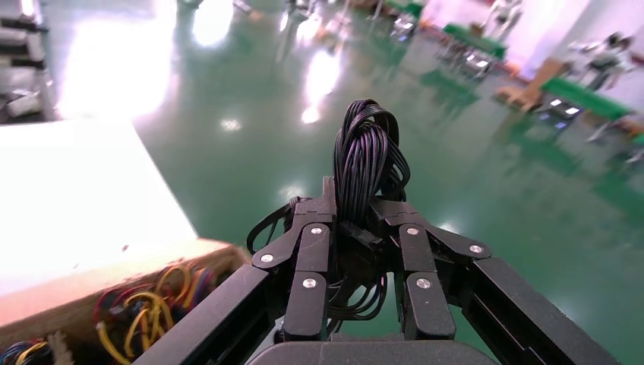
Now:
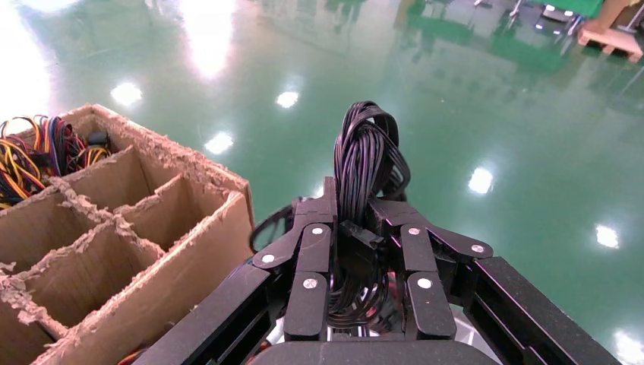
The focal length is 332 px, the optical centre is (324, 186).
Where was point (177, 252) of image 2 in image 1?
out of view
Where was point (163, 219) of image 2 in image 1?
out of view
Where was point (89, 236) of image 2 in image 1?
out of view
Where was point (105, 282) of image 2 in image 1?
out of view
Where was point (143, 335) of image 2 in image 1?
out of view
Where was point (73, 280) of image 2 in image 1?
out of view
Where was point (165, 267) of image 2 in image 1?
out of view
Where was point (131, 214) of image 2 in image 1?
out of view
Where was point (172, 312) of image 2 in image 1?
out of view
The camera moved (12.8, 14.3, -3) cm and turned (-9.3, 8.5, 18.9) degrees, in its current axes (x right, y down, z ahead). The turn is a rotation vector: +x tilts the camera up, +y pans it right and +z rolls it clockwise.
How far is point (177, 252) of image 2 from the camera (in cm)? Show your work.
In image 1: out of view, so can't triangulate
Estimated depth ≈ 28.4 cm
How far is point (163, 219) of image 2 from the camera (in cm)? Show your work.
In image 1: out of view, so can't triangulate
Estimated depth ≈ 37.5 cm
